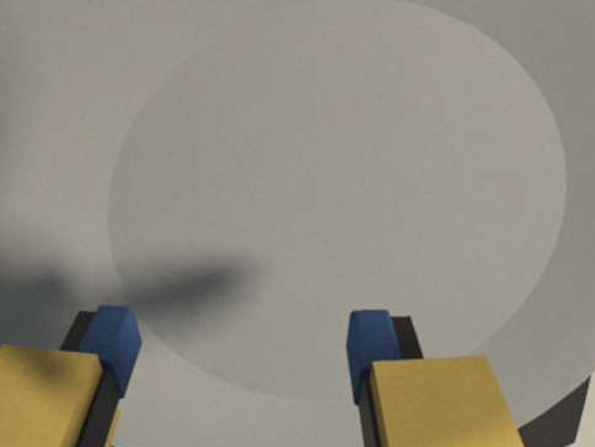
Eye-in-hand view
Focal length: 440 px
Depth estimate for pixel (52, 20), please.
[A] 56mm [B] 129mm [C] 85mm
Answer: C
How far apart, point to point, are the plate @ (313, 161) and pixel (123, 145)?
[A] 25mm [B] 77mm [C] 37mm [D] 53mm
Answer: D
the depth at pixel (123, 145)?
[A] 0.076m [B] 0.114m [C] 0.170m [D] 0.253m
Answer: B
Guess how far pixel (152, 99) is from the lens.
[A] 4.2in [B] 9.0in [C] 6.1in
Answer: A
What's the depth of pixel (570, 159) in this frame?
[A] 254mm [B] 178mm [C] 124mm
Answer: C
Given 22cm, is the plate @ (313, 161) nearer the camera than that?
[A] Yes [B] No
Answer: A
